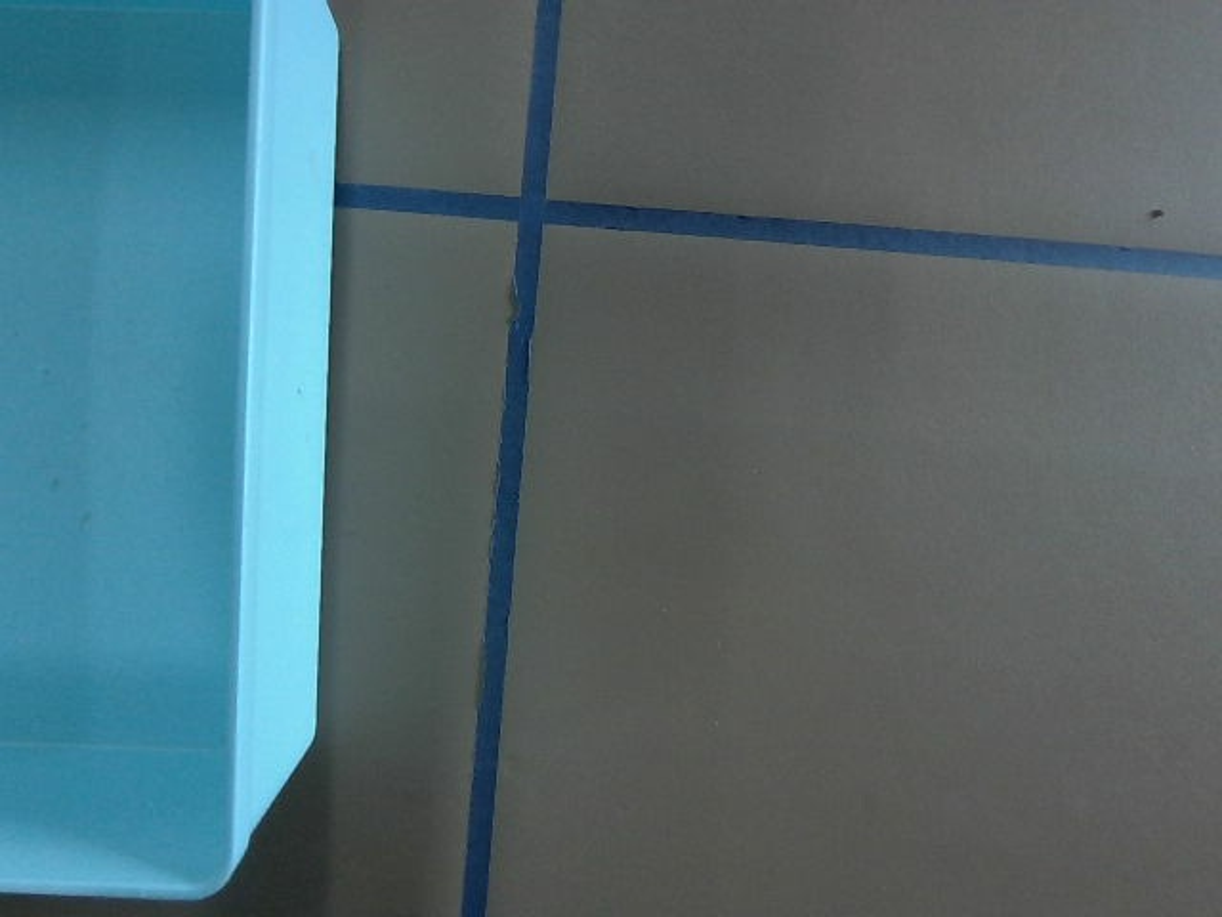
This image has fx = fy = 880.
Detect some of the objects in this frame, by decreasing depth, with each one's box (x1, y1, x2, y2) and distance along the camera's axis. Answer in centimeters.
1. blue tape: [462, 0, 561, 917]; 36.8 cm
2. blue tape: [546, 201, 1222, 279]; 36.8 cm
3. blue tape: [336, 183, 519, 222]; 36.5 cm
4. light blue plastic bin: [0, 0, 338, 898]; 36.2 cm

